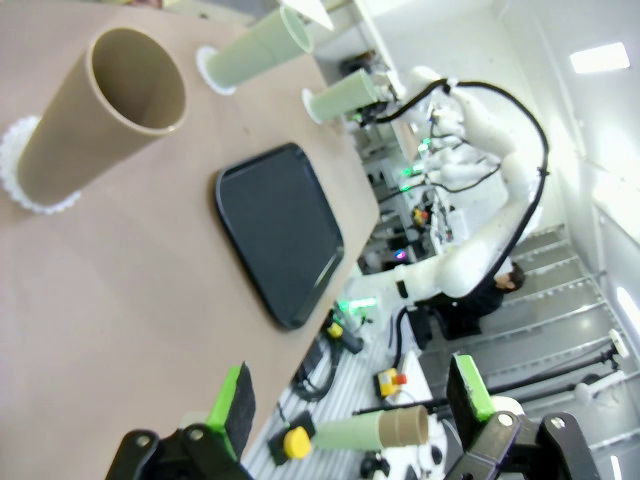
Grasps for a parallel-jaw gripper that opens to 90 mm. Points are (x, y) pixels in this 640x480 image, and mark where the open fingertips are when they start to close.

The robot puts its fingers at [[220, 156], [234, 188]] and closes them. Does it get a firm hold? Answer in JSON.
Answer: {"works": true}

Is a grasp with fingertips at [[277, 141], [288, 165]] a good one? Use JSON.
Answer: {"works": false, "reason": "off_balance"}

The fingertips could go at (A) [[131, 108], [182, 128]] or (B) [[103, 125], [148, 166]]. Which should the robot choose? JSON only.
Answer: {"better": "A", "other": "slips"}

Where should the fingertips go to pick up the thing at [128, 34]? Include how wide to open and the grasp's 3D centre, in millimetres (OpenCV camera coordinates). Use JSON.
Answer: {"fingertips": [[54, 84], [156, 156]], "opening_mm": 90, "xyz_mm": [-136, -80, 197]}

